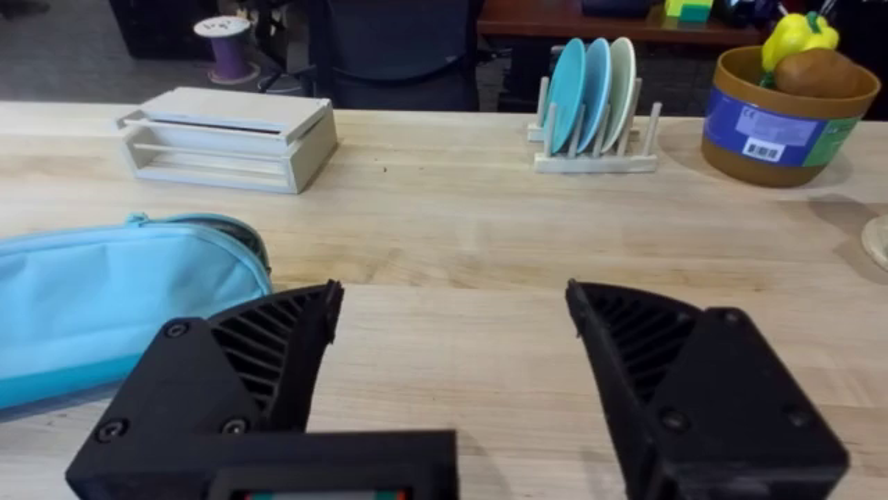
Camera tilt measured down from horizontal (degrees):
42 degrees
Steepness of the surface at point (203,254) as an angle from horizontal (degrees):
69 degrees
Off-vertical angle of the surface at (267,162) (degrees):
20 degrees
